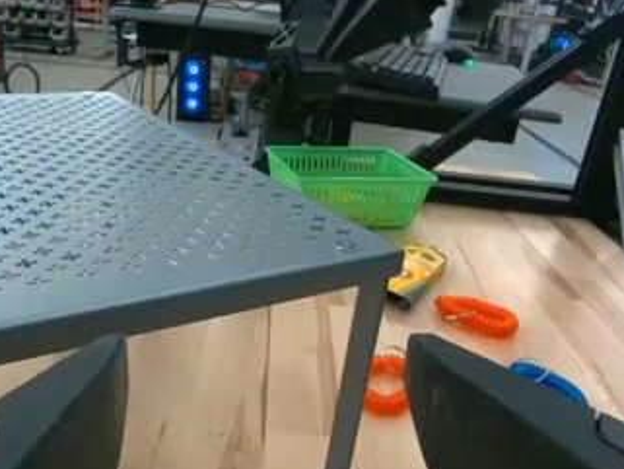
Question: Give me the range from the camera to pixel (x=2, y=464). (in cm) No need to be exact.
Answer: 6 centimetres

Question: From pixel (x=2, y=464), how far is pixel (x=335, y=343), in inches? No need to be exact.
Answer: 15 inches

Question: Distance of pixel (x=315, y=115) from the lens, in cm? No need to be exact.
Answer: 76 centimetres

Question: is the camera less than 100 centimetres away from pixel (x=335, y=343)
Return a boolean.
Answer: true

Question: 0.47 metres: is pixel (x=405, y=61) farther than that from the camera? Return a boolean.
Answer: true

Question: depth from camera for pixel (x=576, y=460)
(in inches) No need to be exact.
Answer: 3 inches

